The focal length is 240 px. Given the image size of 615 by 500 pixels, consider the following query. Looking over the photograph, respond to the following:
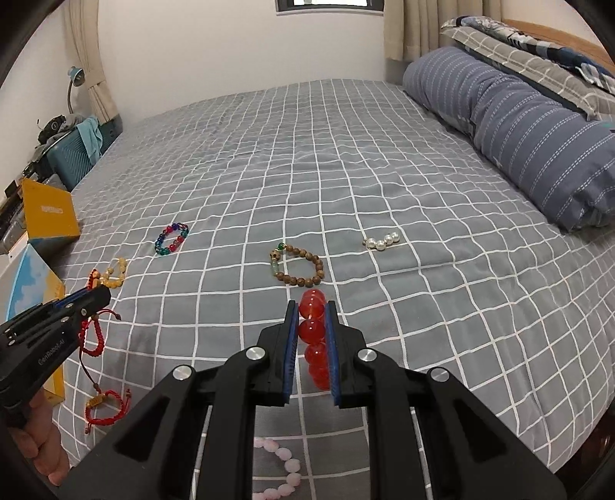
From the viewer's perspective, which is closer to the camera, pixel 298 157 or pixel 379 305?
pixel 379 305

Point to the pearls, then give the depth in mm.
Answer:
(381, 243), 265 mm

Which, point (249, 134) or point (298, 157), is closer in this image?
point (298, 157)

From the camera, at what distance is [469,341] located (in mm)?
182

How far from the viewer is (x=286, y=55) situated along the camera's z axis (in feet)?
2.590

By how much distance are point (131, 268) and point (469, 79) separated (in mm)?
838

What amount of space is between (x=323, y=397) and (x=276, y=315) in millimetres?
90

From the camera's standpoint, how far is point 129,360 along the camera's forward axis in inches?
7.17

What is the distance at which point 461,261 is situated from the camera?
24.3cm

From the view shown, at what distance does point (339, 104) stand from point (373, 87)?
0.832ft

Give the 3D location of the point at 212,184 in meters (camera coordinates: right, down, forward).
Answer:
(-0.200, -0.130, 0.423)

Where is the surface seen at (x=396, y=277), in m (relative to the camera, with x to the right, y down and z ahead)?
(0.087, 0.029, 0.240)

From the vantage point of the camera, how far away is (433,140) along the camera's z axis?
1.736 ft

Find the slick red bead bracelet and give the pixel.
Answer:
(314, 339)

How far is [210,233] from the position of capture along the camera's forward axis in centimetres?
31.2

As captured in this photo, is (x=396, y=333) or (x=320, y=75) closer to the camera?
(x=396, y=333)

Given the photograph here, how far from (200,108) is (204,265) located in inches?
36.53

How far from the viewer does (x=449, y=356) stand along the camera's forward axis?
176mm

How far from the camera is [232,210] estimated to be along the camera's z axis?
0.348 meters
